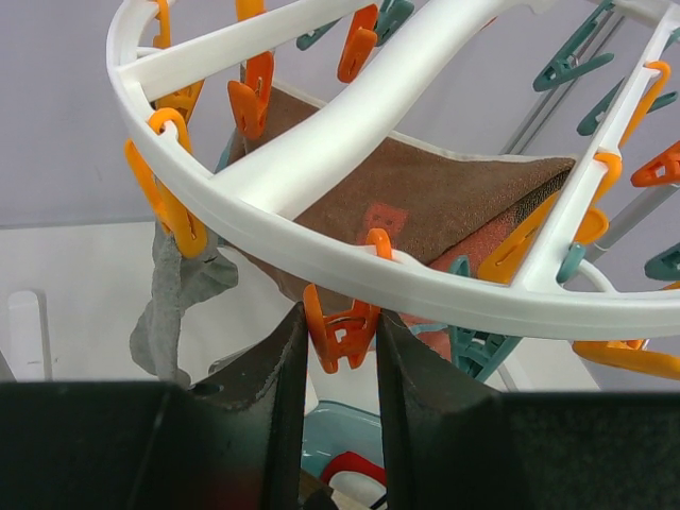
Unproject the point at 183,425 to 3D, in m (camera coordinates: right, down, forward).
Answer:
(-0.016, 0.017, 0.041)

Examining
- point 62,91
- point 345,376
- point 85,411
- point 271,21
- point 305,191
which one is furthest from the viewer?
point 345,376

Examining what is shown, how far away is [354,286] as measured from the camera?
10.5 cm

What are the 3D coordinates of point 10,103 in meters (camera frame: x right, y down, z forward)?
(-0.372, -0.170, 0.455)

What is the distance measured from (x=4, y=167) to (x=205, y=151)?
9.49 inches

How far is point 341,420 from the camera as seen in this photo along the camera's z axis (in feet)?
1.510

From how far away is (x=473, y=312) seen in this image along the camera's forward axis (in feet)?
0.329

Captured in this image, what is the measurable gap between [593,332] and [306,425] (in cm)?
40.7

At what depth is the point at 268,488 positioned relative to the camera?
72 mm

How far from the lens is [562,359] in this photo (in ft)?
2.354

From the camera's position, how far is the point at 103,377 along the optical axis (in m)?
0.481

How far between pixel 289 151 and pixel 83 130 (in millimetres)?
508

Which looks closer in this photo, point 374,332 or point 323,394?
point 374,332

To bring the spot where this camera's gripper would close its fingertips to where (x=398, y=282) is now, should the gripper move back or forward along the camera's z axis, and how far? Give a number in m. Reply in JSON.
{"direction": "back", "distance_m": 0.048}

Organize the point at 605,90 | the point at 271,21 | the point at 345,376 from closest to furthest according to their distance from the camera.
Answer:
the point at 271,21, the point at 345,376, the point at 605,90

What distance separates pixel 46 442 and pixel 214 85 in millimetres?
570

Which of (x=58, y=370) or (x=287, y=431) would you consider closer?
(x=287, y=431)

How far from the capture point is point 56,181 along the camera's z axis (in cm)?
54.9

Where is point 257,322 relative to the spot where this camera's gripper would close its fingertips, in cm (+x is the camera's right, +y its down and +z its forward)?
(-12.3, 7.3, 43.7)

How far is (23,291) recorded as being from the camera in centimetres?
49.3

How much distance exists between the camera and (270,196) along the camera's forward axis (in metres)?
0.116

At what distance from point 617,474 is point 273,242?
0.088 m

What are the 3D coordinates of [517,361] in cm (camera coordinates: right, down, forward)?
(27.4, 16.7, 66.1)

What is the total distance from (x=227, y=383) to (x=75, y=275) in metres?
0.575

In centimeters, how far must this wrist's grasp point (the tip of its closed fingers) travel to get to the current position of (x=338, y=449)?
41.0

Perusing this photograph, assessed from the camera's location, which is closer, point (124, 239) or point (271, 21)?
point (271, 21)

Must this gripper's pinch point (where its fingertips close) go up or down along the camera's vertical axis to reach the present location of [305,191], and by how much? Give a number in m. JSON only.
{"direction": "up", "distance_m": 0.038}
